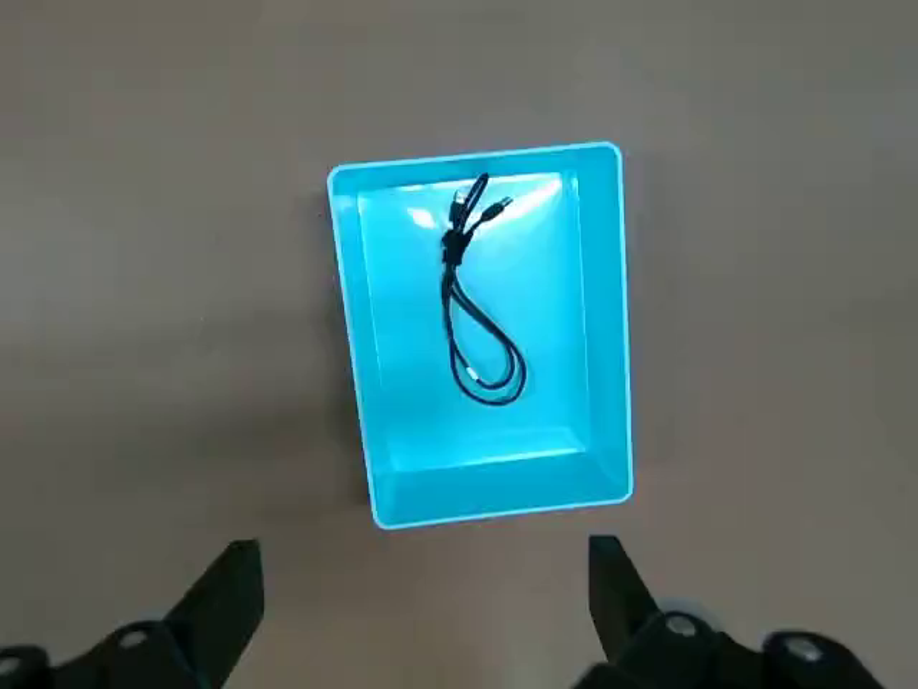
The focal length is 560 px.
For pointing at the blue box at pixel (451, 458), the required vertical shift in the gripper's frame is down.
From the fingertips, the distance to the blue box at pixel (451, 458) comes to 0.45 m.
